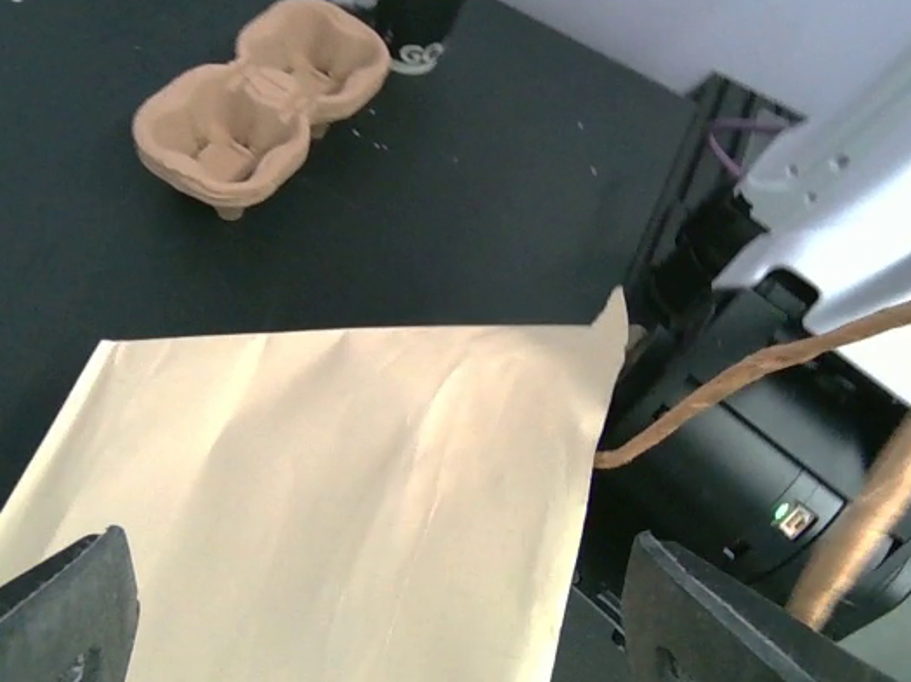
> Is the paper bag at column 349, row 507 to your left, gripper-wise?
Yes
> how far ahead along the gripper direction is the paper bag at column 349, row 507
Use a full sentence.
Depth-wise, along the approach, the paper bag at column 349, row 507 lies in front of the fingers by 89mm.
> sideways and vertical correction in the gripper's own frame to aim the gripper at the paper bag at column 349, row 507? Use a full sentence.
To center the paper bag at column 349, row 507 on the tool axis, the gripper moves 10mm left and 61mm down.
